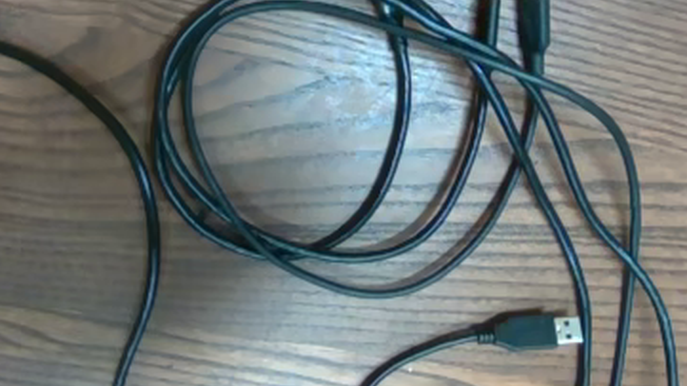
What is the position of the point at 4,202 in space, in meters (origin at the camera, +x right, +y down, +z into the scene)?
(-0.139, 0.004, 0.250)

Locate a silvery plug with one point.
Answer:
[552,333]

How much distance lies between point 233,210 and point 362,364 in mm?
94

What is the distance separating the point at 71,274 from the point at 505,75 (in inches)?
8.07

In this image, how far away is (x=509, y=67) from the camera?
26.0 cm

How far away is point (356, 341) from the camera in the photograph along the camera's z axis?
11.12 inches

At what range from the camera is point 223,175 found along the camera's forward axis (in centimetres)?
26.1

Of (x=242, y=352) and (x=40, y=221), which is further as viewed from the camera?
(x=242, y=352)

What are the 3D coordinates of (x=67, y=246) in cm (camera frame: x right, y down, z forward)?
(-11.6, 2.2, 25.6)

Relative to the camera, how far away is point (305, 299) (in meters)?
0.275

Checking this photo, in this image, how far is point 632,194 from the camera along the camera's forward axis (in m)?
0.283

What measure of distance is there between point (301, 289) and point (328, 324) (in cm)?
2.1

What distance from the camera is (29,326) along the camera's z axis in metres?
0.260

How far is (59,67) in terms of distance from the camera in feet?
0.802

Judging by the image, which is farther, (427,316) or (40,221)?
(427,316)

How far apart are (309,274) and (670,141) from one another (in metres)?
0.177

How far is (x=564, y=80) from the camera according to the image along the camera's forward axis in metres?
0.276

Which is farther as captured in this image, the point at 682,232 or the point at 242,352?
the point at 682,232
